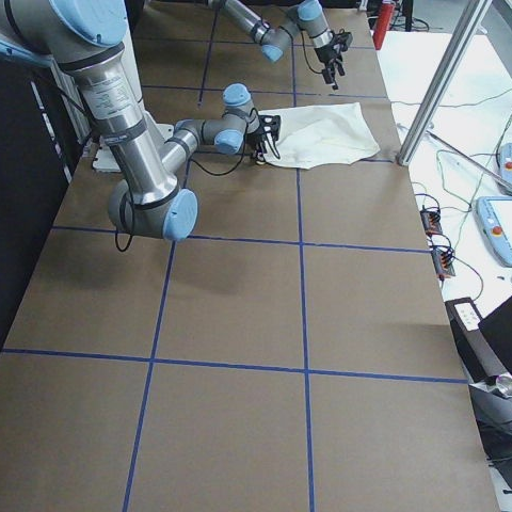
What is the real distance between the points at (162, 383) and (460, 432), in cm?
71.5
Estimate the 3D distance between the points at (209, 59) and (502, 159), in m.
1.326
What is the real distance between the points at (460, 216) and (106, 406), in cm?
133.8
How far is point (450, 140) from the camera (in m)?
1.678
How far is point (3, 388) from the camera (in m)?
0.978
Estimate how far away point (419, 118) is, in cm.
128.4
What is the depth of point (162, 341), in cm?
104.9
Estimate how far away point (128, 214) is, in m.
0.879
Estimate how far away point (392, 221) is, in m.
1.288
